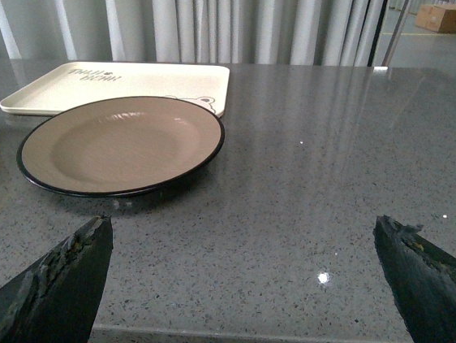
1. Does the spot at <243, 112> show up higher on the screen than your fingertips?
Yes.
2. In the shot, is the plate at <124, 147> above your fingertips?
Yes.
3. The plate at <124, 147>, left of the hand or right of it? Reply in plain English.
The plate at <124, 147>? left.
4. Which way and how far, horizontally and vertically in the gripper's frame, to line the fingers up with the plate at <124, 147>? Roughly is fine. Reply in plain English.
It's 11 centimeters to the left and 12 centimeters down.
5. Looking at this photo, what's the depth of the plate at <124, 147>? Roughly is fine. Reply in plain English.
It's about 39 centimeters away.
